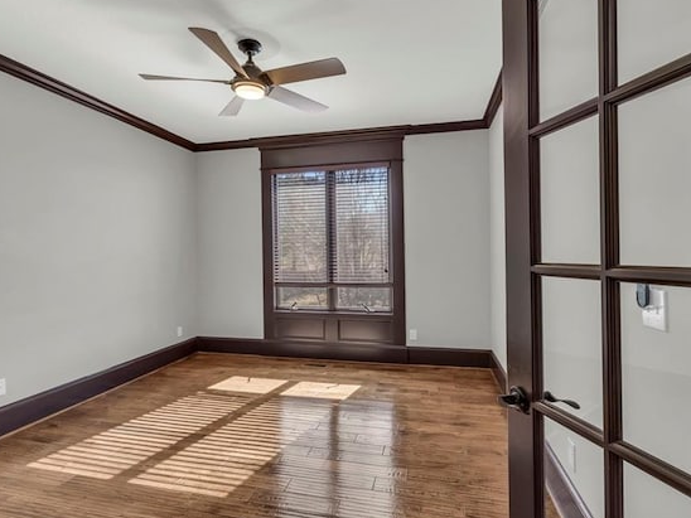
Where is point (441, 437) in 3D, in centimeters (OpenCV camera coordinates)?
(64, 120, 269)

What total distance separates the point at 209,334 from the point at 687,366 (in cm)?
496

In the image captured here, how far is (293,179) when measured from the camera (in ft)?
15.8

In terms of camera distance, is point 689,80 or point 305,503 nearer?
point 689,80

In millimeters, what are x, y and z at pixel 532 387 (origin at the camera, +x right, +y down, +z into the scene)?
(478, 330, 1036)

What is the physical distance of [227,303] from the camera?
16.4 ft

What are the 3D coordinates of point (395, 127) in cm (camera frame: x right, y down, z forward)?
(54, -144, 440)

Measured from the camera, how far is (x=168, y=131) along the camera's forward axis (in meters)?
4.42

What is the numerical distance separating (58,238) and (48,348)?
889 millimetres

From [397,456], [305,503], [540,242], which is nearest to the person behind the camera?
[540,242]

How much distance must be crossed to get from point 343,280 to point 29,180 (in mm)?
3093

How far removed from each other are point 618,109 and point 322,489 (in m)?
2.10

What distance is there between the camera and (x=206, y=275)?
5059 mm

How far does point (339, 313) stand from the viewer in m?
4.70

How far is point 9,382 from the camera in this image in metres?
2.76

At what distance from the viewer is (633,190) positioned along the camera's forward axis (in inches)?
31.6

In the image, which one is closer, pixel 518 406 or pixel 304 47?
pixel 518 406

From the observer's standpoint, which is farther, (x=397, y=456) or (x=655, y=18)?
(x=397, y=456)

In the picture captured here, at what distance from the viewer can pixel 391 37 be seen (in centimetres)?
255

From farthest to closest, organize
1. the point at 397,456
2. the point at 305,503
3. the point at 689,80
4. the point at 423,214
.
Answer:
the point at 423,214, the point at 397,456, the point at 305,503, the point at 689,80

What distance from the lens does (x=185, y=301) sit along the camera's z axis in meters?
4.82

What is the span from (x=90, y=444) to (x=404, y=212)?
350 centimetres

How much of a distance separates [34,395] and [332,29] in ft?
11.2
